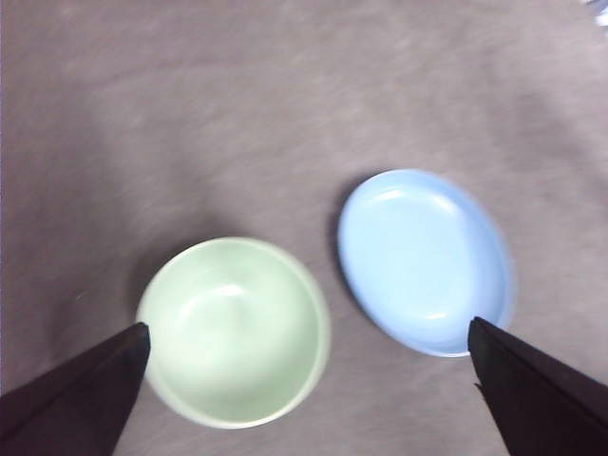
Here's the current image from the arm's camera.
What lateral offset do the fingertips have to make up to be aligned with the green bowl at pixel [235, 313] (centimetres)? Just the number. Count right as positive.
-6.7

Looking down the gripper's axis, how far ahead of the tips is the blue plate at pixel [425, 261] (centimetres)? Just the number.
31.3

find the forward offset of the green bowl at pixel [235, 313] from the fingertips along the gripper's pointing direction
In centimetres, please. Just the number.
21.8

Is the blue plate at pixel [425, 261] to the gripper's left or to its right?
right

